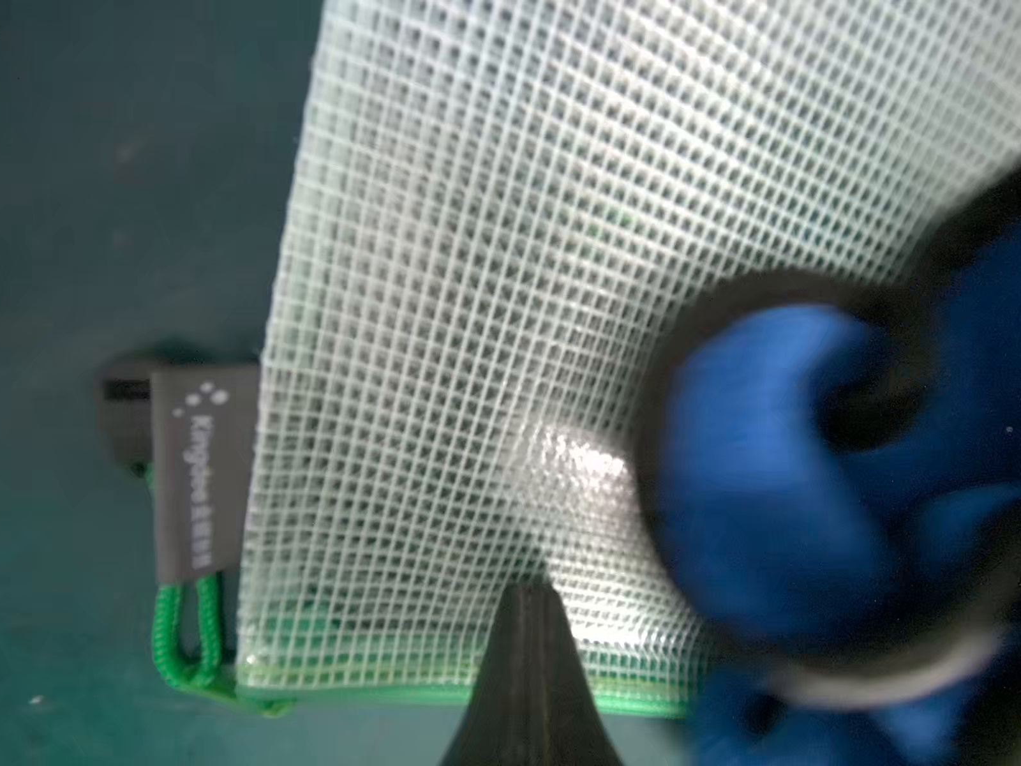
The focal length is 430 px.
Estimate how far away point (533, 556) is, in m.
0.093
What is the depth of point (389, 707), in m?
0.094
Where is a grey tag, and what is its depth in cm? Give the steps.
Pixel: (204, 400)
Edges: (205, 365), (210, 572)
Apparent span = √((210 − 205)² + (572 − 365)²) = 207 px
True span ≈ 3.5 cm
Distance from the camera = focal length × true span / apparent span = 430 × 3.5 / 207 = 7.3 cm
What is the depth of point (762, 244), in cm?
8.3
